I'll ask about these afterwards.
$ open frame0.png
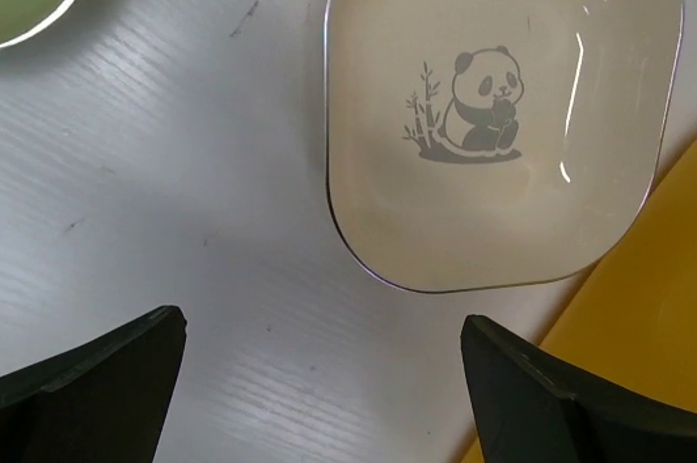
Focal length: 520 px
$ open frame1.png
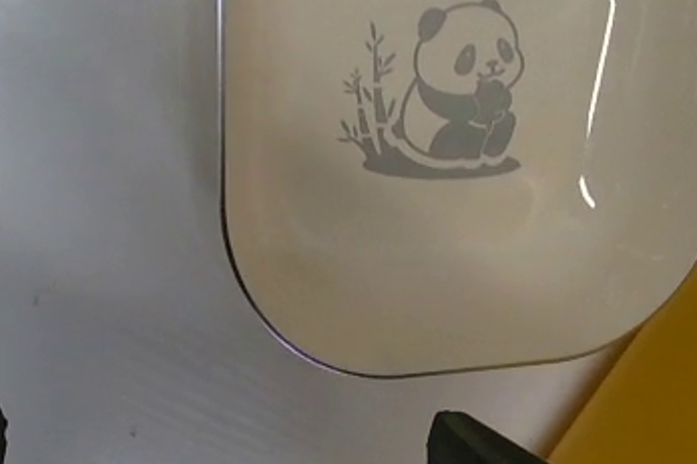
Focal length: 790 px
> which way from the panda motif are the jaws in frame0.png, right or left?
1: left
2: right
1
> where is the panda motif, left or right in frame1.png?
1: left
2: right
2
